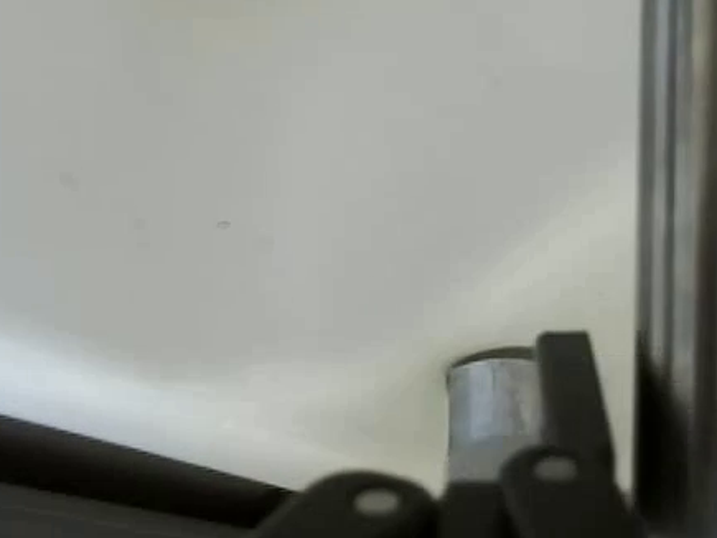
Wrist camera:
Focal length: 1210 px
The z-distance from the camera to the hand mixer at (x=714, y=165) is 15.4 centimeters.
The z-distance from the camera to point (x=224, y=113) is 43.4 centimeters.
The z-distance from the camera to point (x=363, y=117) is 41.1 centimeters.
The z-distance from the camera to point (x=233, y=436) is 41.2 centimeters.
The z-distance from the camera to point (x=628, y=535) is 11.0 centimeters.
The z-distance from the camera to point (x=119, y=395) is 39.5 centimeters.
